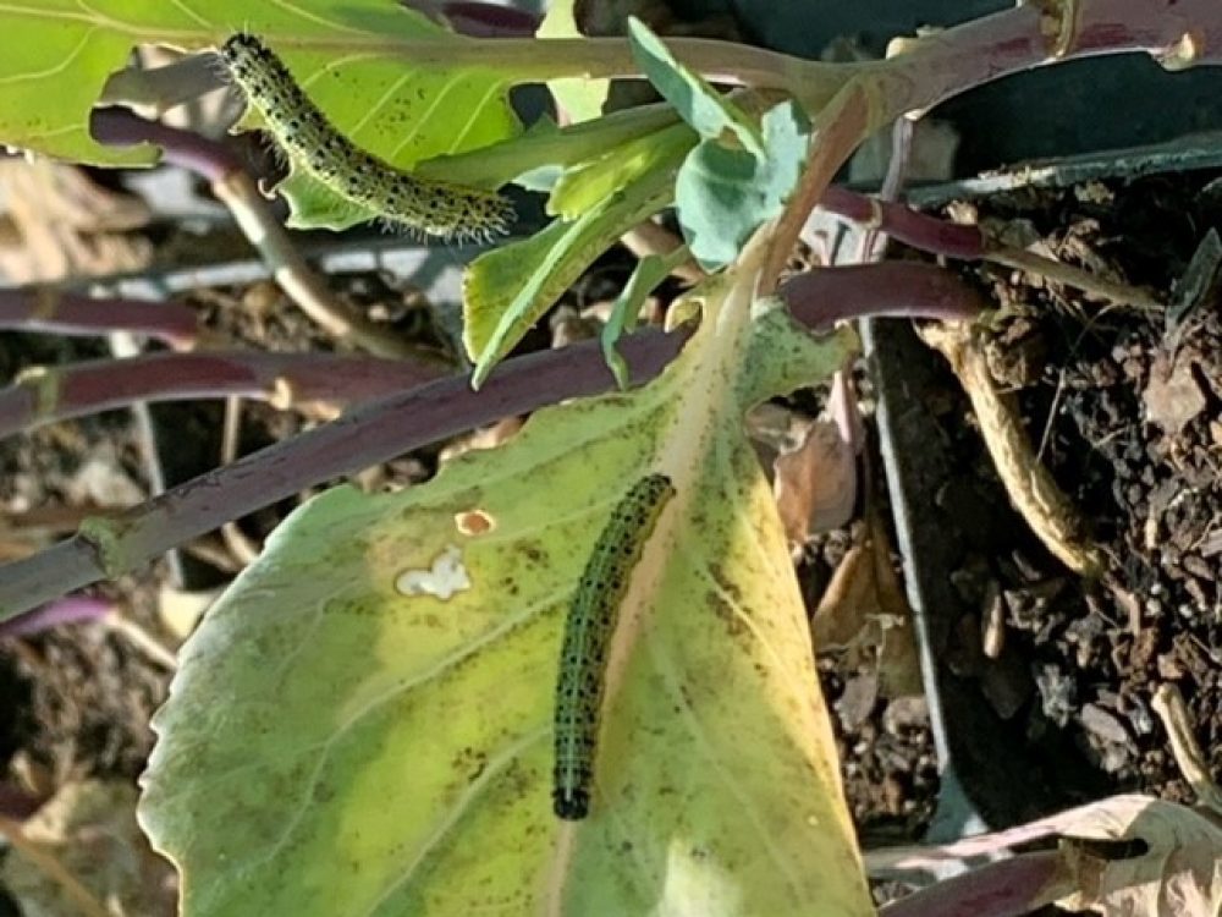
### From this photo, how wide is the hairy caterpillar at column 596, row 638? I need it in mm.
5

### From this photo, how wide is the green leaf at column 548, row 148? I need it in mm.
8

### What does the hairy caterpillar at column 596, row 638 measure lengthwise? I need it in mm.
38

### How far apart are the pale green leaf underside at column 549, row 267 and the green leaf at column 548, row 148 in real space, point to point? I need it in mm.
26

